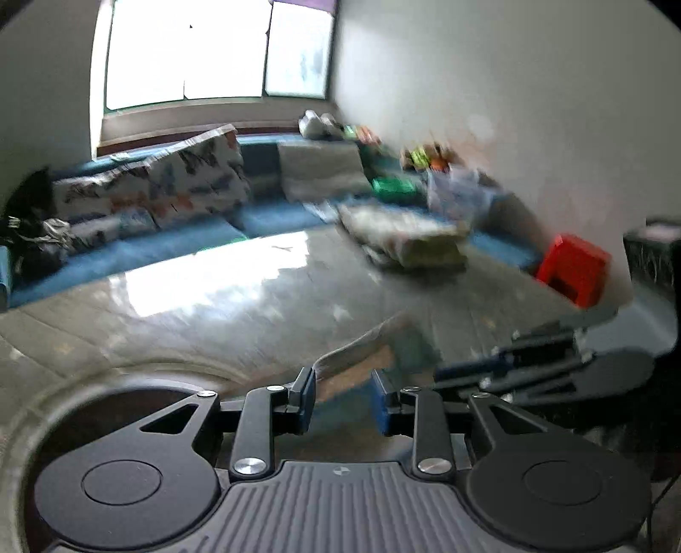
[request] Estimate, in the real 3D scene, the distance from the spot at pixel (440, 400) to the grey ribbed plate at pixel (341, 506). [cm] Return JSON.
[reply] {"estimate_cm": 6}
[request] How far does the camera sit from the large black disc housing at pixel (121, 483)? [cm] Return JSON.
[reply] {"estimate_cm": 4}
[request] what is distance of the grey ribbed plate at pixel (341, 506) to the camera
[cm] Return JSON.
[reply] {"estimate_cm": 5}
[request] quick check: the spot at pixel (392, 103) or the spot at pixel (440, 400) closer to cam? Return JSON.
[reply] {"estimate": "spot at pixel (440, 400)"}
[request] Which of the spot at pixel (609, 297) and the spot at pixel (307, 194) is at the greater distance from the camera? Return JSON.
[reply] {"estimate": "spot at pixel (307, 194)"}
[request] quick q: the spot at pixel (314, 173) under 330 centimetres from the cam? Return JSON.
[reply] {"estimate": true}
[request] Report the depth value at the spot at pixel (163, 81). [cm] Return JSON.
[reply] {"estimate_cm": 178}
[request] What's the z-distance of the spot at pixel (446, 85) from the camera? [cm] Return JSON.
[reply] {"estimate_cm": 169}
